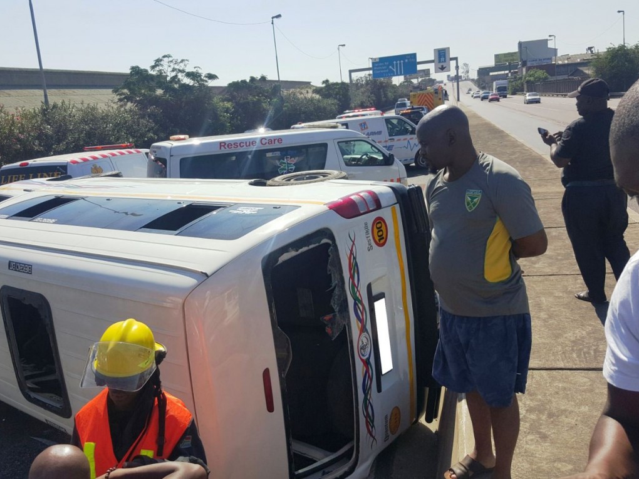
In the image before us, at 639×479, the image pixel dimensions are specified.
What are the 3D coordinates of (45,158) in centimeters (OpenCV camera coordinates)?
(-443, -131, 961)

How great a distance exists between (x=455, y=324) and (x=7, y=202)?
11.7 ft

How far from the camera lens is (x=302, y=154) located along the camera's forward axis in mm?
10652

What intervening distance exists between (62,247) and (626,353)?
112 inches

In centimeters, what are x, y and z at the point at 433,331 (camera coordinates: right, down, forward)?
(71, 58, 383)

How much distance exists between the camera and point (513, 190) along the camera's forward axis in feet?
9.45

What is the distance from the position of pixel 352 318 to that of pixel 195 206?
1.20 meters

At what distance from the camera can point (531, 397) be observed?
404cm

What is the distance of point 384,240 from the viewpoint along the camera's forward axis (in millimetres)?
3473

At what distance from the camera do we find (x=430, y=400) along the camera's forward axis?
13.0 ft

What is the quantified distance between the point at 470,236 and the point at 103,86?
39.4m

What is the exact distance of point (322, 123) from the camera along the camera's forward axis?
47.1ft

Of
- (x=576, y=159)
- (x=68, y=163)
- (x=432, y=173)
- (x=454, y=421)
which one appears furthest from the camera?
(x=68, y=163)

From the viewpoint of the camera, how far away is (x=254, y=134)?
10714 mm

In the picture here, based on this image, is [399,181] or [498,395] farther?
[399,181]

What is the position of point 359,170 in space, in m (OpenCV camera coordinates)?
(0.76, -1.30, 11.42)

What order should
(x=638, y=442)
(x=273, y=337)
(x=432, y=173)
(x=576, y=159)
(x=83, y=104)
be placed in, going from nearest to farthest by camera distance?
(x=638, y=442)
(x=273, y=337)
(x=432, y=173)
(x=576, y=159)
(x=83, y=104)

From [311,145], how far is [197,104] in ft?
72.2

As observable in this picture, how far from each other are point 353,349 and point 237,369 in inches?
30.5

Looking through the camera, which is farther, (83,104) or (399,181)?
(83,104)

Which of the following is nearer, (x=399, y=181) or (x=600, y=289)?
(x=600, y=289)

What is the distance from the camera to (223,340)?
2.60 m

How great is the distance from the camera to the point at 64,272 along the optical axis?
3109mm
